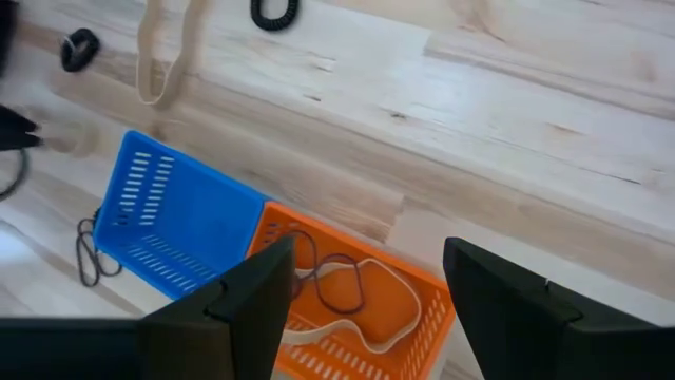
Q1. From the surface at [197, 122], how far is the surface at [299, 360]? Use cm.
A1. Approximately 24.4 cm.

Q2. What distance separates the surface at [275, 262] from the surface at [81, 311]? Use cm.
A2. Approximately 44.1 cm.

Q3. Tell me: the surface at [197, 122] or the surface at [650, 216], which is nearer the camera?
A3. The surface at [650, 216].

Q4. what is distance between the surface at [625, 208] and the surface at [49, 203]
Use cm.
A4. Approximately 58.2 cm.

